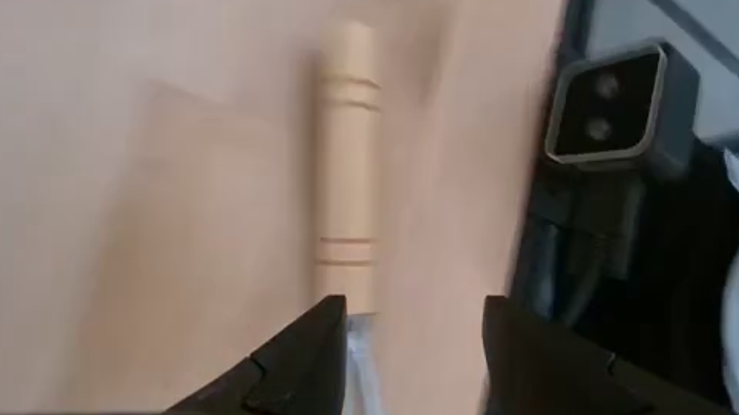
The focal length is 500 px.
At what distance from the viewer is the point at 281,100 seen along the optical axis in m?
0.170

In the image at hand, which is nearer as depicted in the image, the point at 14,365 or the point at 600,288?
the point at 14,365

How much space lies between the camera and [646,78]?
0.618ft

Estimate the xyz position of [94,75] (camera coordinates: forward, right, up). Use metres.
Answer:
(0.145, -0.079, 0.038)

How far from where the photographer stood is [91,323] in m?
0.139

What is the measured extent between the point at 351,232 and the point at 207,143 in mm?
54

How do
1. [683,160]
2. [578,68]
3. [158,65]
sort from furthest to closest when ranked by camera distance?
[578,68] > [683,160] > [158,65]

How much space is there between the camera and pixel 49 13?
0.463 ft

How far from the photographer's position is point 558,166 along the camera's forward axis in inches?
8.31

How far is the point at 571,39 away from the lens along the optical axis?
0.779 ft

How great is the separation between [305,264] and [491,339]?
8.6 cm

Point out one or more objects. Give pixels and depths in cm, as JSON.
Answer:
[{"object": "hand rake", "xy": [347, 163], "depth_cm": 16.4}]

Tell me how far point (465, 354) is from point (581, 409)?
138 millimetres

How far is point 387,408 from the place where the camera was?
179mm

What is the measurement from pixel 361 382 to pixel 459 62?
0.133 meters

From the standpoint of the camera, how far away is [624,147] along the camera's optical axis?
187mm

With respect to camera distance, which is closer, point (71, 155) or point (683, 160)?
point (71, 155)

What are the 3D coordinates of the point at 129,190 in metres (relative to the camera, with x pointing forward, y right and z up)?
(0.147, -0.071, 0.005)
